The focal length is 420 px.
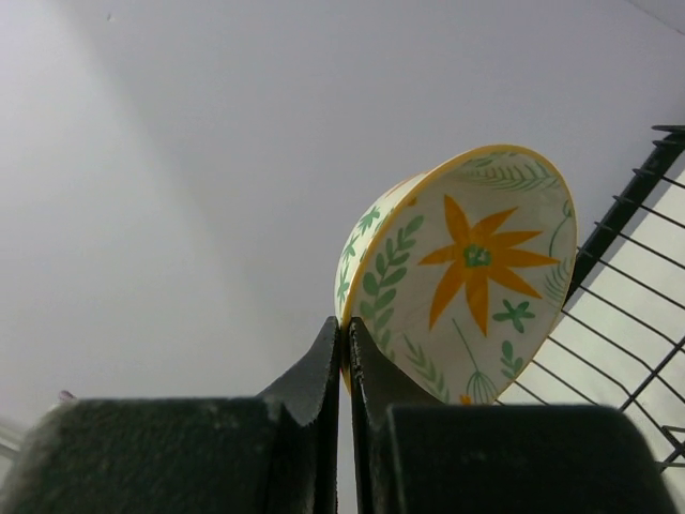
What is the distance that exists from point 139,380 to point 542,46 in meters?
0.78

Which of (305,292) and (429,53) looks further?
(305,292)

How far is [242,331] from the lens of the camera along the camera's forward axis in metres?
0.67

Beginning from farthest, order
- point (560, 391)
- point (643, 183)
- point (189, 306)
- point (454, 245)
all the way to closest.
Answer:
point (189, 306) > point (560, 391) > point (643, 183) > point (454, 245)

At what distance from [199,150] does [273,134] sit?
0.11 m

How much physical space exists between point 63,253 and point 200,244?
0.24m

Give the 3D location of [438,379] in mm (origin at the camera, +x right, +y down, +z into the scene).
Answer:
(38, 50, 183)

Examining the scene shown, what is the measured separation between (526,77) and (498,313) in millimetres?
401

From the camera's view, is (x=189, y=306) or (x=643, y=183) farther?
(x=189, y=306)

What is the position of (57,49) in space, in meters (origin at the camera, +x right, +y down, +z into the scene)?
(-0.392, -0.286, 0.555)

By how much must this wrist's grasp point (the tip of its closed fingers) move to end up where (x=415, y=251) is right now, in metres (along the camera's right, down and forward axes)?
(0.028, -0.023, 0.023)

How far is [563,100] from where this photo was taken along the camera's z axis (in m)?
0.49

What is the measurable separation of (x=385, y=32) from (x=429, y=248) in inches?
15.95

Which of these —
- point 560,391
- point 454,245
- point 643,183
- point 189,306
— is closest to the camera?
point 454,245

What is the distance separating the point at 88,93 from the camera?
0.57m

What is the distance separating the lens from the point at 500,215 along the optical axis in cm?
17.4

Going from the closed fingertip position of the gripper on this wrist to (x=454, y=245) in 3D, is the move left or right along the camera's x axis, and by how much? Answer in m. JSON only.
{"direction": "right", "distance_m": 0.045}

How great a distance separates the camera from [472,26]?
47.0 centimetres

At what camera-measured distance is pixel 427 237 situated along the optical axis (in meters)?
0.17

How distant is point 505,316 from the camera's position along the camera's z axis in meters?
0.19

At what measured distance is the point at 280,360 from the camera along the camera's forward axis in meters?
0.68

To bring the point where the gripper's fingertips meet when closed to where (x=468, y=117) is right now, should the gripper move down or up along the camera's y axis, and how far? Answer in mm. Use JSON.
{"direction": "up", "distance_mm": 195}

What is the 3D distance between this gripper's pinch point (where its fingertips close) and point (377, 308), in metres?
0.02

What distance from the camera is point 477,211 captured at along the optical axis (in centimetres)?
17.2

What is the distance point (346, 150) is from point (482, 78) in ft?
0.60

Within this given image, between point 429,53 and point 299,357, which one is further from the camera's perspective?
point 299,357

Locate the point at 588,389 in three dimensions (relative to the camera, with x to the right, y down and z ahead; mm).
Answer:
(242, 128, 425)
